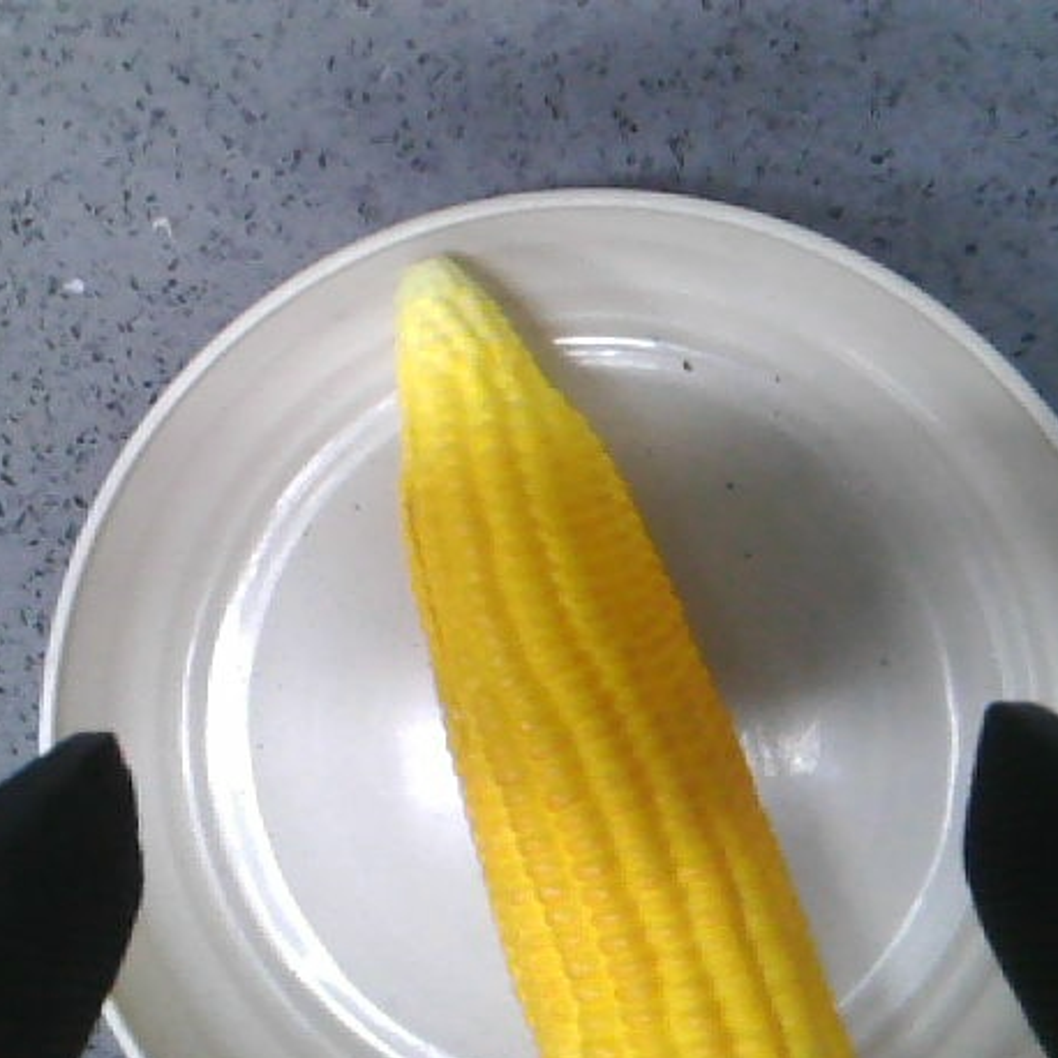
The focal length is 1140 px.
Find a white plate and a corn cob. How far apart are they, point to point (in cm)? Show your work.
White plate: at (897, 553), depth ≈ 20.9 cm
Corn cob: at (661, 957), depth ≈ 16.4 cm
Difference across the image ≈ 7.3 cm
Depth difference = 20.9 − 16.4 = 4.5 cm
Straight-line distance = √(difference across the image² + depth difference²) = √(7.3² + 4.5²) = 8.6 cm
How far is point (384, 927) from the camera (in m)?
0.224
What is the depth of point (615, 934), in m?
0.166
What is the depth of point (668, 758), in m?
0.169
